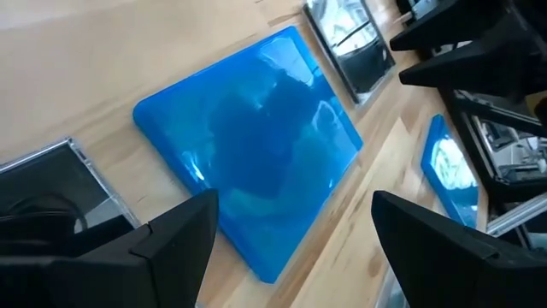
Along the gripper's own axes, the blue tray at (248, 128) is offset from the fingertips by 3 cm to the left, 1 cm up and 9 cm forward.
